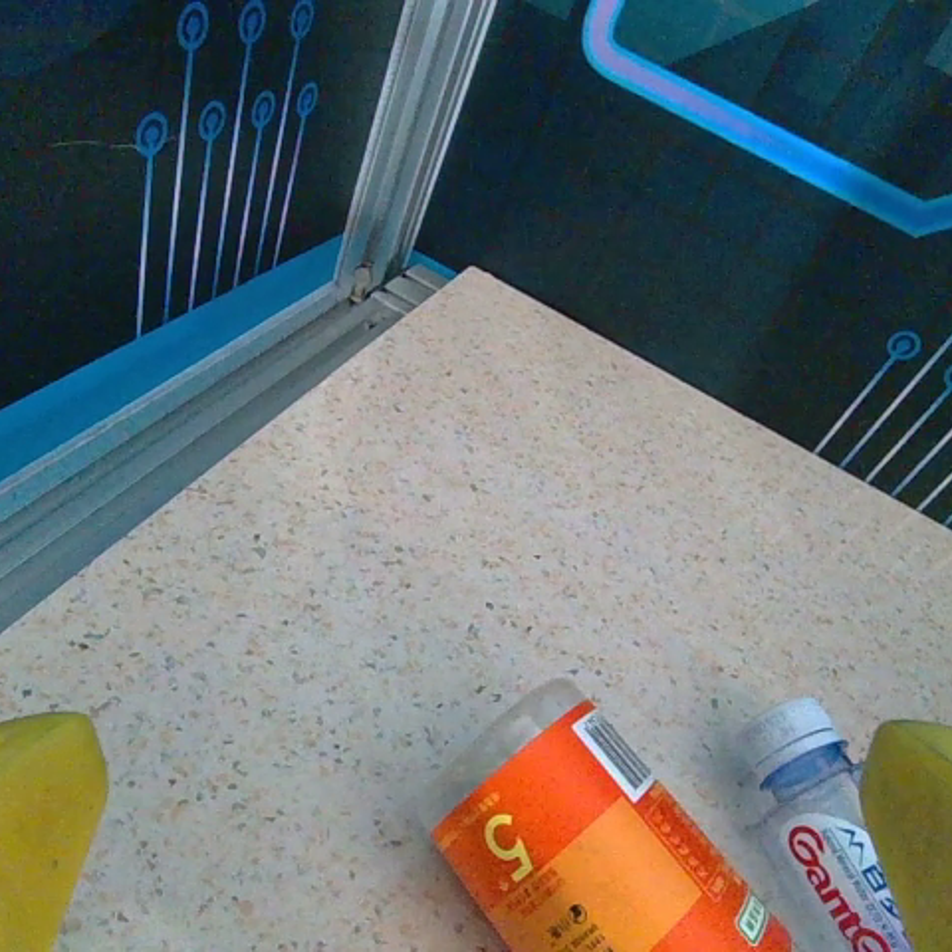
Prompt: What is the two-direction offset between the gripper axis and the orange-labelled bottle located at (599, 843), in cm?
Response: Right by 2.8 cm and down by 8.6 cm.

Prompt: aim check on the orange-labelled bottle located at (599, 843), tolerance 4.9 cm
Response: No.

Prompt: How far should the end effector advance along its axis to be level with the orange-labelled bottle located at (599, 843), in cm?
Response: 5.4 cm.

